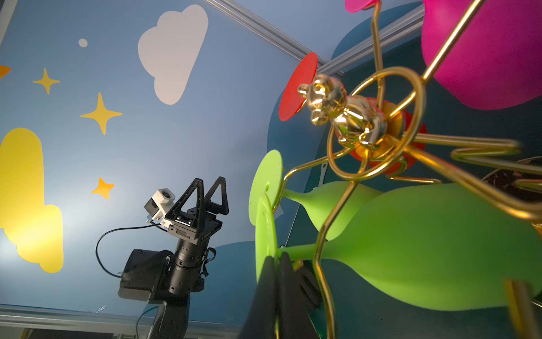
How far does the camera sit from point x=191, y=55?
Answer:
62.4 cm.
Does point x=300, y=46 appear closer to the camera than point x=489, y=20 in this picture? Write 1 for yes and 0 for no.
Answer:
0
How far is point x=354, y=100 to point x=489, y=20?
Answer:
I'd say 13.7 cm.
